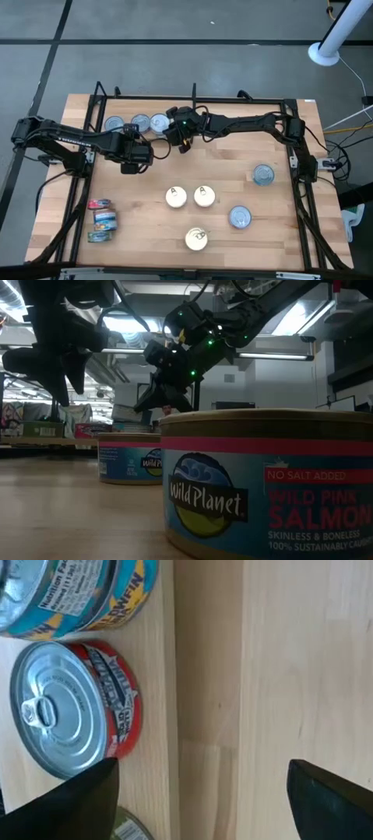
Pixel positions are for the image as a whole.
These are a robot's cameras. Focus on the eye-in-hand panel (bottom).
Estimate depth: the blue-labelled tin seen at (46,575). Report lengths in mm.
Close to 133 mm.

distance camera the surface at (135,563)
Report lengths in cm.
16.7 cm.

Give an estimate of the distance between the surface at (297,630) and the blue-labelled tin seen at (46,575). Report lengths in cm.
Looks like 13.0 cm.

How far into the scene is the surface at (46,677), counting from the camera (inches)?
I'd say 7.8 in.

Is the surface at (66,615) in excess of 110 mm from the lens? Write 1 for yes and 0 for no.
1

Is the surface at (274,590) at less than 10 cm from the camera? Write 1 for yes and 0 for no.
0

